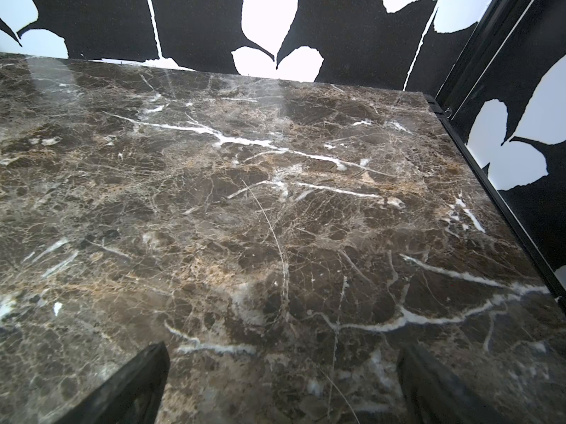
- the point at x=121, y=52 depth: 36.7 cm
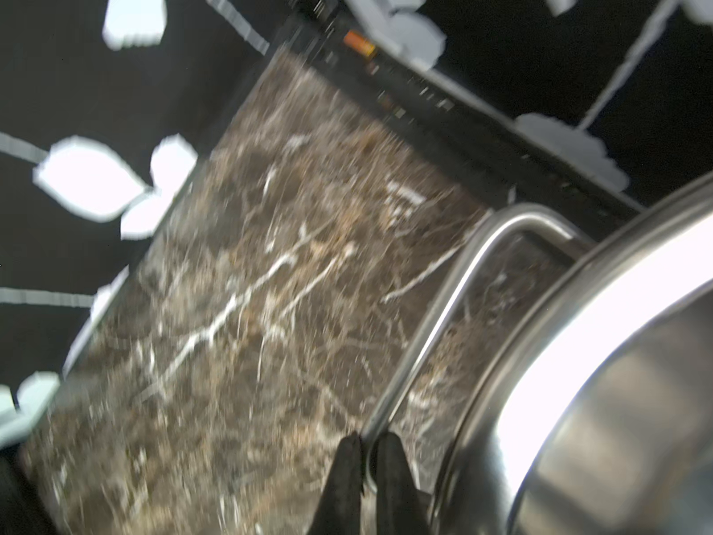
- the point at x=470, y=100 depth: 30.4 cm
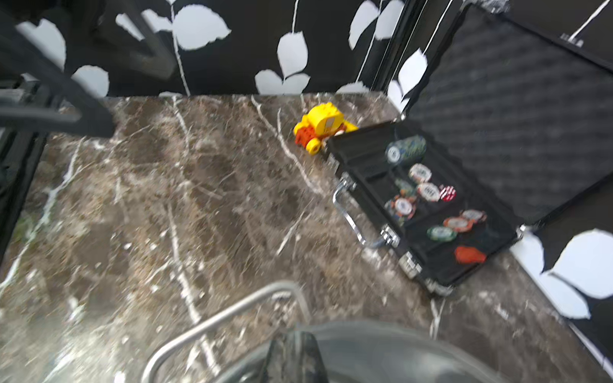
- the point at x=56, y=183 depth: 35.0 cm
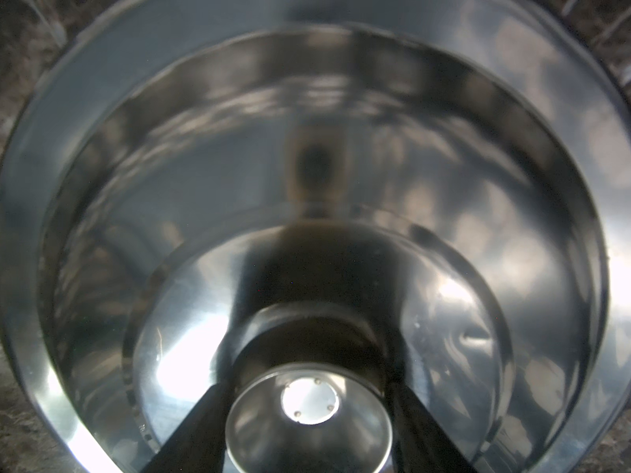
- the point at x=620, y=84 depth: 8.2 cm
